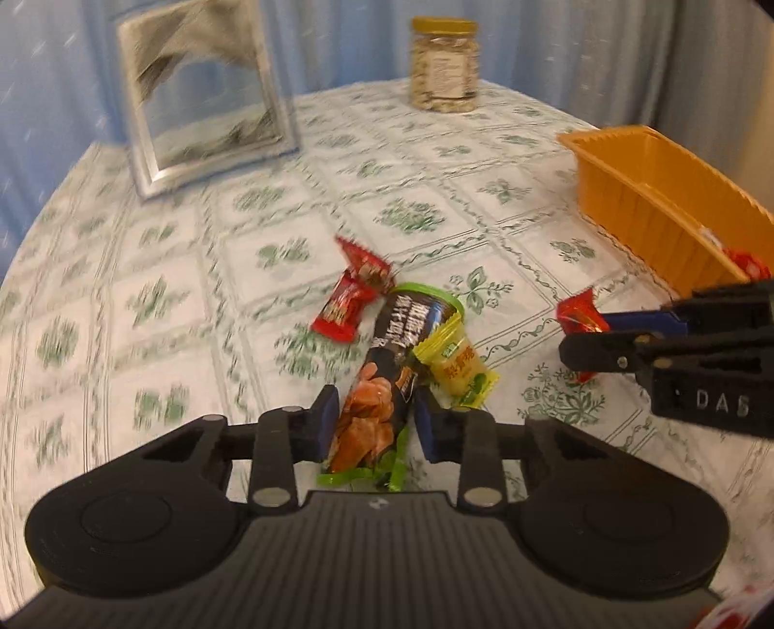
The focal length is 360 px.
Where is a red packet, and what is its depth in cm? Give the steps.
Position in the image: (337, 321)
Opposite edges: (329, 337), (362, 284)
Size in pixels = √((362 - 329)² + (337 - 284)²) = 62 px
Actual size ≈ 3.4 cm
Depth = focal length × actual size / size in pixels = 360 × 3.4 / 62 = 19.7 cm
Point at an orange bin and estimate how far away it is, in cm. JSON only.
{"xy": [643, 213], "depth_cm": 20.6}
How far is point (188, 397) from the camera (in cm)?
17.4
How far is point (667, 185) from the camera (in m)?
0.301
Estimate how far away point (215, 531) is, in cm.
4.8
